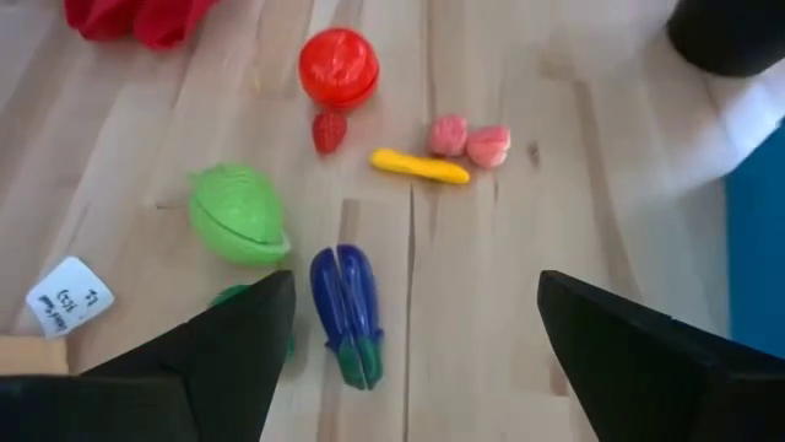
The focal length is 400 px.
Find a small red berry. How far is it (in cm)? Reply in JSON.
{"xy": [328, 130], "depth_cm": 25.8}
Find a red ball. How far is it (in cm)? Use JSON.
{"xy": [337, 65], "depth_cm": 25.8}
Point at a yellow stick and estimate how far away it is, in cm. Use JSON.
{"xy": [418, 165], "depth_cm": 25.6}
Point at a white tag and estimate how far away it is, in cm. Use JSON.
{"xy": [68, 295], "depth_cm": 22.9}
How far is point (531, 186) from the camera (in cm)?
26.2
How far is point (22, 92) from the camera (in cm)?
29.1
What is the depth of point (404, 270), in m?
0.24
